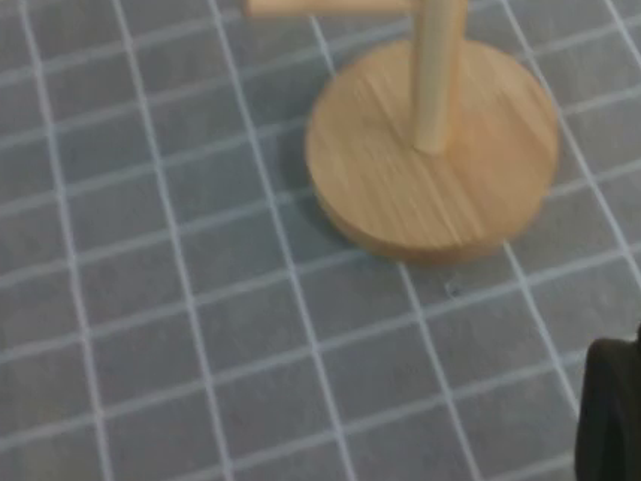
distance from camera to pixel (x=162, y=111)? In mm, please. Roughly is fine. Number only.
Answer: 459
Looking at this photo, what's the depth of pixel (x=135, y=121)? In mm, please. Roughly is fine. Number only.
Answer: 458
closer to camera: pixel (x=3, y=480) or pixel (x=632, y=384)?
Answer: pixel (x=632, y=384)
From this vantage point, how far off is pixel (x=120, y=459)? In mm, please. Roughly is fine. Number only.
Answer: 383
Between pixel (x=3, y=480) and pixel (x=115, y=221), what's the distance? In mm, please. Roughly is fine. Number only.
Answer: 124
